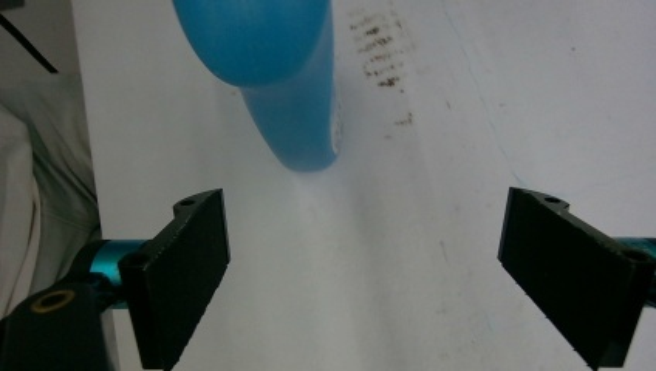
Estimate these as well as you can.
**Give an estimate of the distance between the spot at (372,245) and the spot at (127,231). Measure in inches. Digits only.**
7.1

**what's the real distance the spot at (435,81) to the spot at (615,19)
Measure in inches. Digits only.**
5.7

**Say the depth of the spot at (386,183). Measure in inches. Digits only.**
9.5

**Report the depth value at the spot at (127,231). Measure in inches. Digits only.**
9.8

**What's the distance to the spot at (372,245) from the camera position? Measure in inches. Digits only.**
9.3

